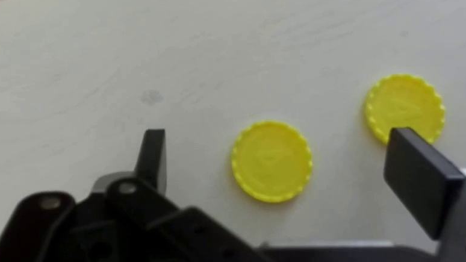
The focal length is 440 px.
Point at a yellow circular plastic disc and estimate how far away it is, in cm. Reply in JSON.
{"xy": [270, 152], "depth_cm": 17.9}
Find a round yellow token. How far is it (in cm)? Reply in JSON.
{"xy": [403, 101], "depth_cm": 18.5}
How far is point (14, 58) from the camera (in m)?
0.19
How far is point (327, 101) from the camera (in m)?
0.19
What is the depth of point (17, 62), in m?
0.19
